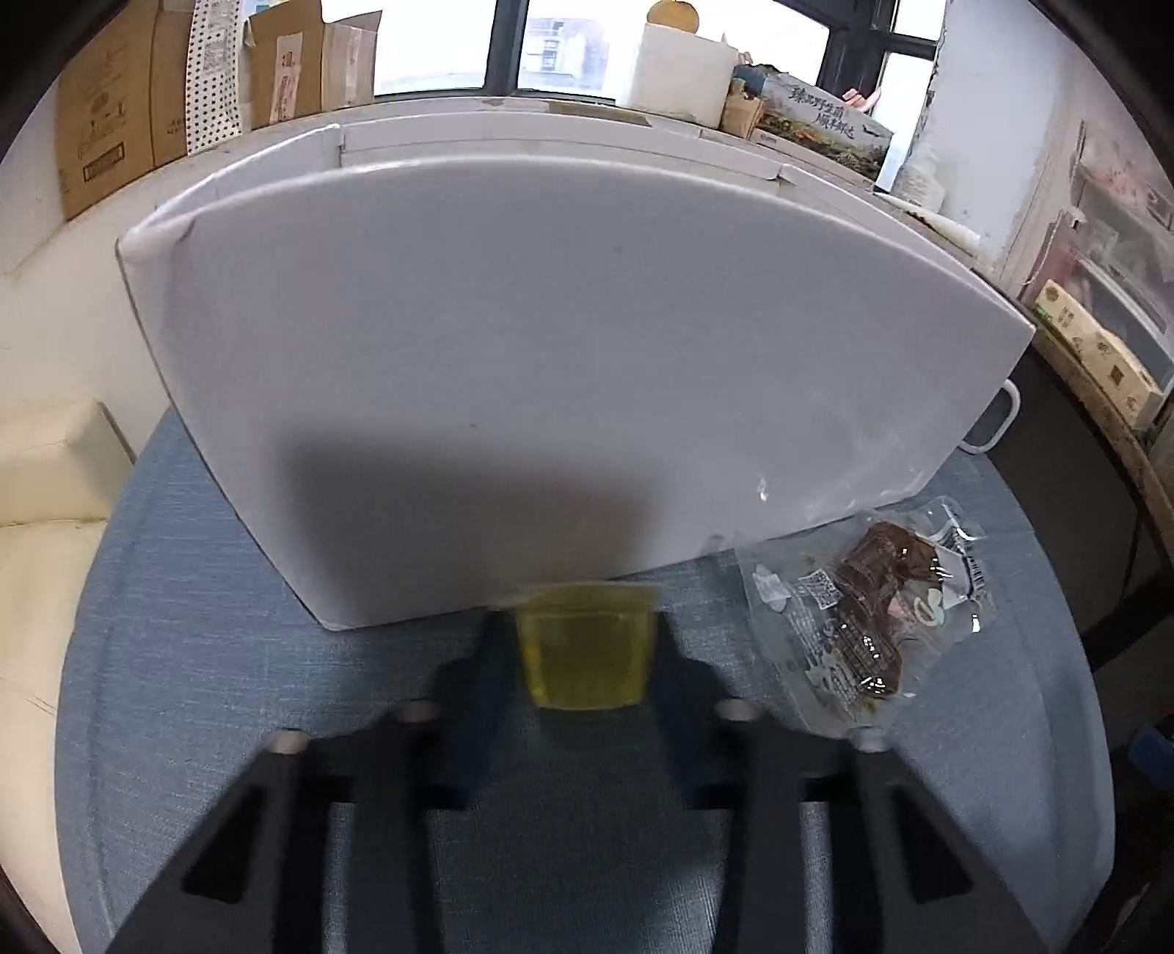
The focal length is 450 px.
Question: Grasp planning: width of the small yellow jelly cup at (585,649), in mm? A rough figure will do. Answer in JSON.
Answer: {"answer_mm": 33}

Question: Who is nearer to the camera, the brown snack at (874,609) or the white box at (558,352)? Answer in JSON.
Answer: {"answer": "white box"}

